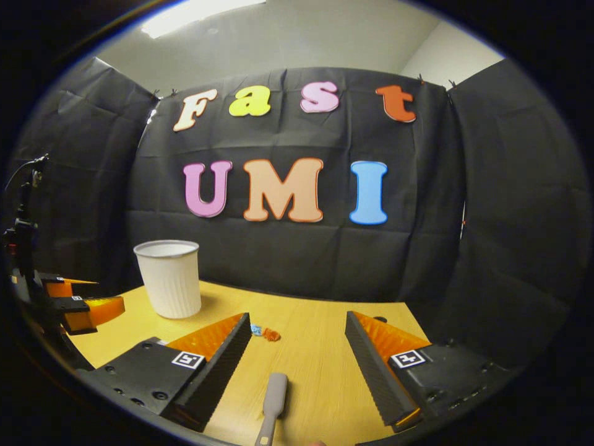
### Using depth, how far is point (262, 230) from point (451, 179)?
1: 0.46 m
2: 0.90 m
2

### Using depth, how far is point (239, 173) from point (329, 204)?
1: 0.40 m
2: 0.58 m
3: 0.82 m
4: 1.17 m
1

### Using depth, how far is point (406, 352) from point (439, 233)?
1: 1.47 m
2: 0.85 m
2

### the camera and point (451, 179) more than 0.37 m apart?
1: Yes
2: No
1

